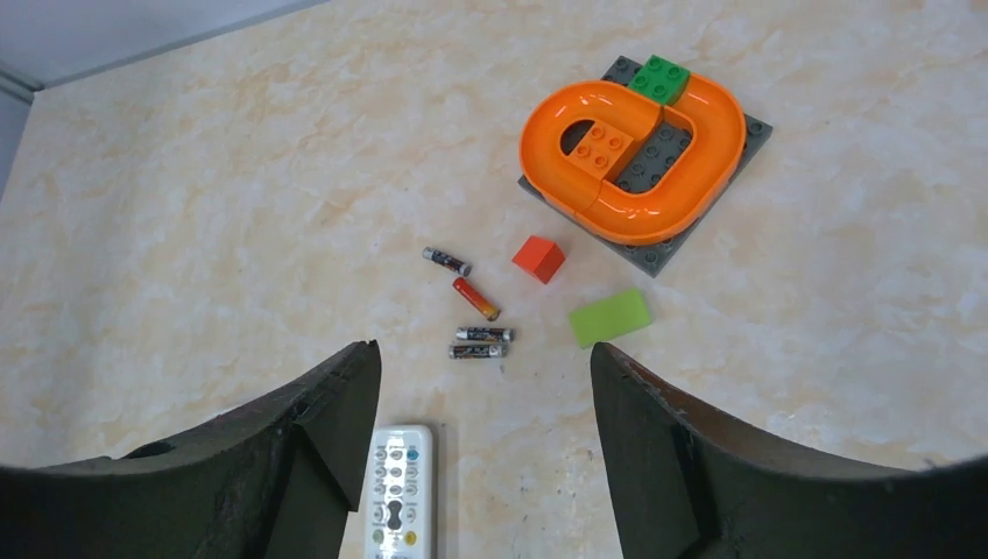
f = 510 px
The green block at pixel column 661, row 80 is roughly 3 centimeters across.
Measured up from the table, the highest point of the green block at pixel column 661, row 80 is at 3 centimeters.
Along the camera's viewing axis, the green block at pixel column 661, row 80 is 35 centimeters out.
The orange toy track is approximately 14 centimeters in width.
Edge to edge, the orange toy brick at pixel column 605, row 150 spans 3 centimeters.
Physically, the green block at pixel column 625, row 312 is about 5 centimeters in length.
